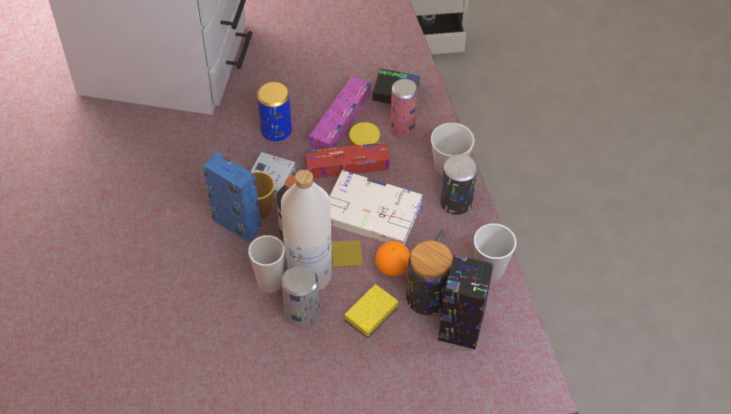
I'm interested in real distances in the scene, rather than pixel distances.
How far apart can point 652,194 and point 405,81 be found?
105.9cm

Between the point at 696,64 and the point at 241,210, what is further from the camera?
the point at 696,64

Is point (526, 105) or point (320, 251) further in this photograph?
point (526, 105)

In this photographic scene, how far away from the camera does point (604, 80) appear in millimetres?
3303

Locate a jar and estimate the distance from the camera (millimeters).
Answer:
(427,277), 2028 millimeters

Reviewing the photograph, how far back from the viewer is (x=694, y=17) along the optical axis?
3.456 meters

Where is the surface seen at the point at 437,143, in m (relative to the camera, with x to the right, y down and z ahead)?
(0.148, -0.130, 2.318)

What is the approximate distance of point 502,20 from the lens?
3441 millimetres

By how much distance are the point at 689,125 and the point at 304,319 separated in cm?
158.2

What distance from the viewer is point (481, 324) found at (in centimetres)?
210.7

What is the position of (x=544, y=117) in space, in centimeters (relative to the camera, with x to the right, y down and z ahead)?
(51.1, -25.5, 321.8)

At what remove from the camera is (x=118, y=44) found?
228.9 cm

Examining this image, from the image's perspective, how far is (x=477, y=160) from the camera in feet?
10.254

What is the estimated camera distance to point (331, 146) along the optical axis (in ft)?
7.710

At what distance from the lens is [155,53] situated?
2.292 meters

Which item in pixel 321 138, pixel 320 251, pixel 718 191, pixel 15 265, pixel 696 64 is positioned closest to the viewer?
pixel 320 251

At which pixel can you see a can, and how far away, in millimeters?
(301,295), 2023 millimeters

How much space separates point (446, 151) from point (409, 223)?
20.9 centimetres

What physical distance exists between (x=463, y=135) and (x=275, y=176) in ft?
1.289
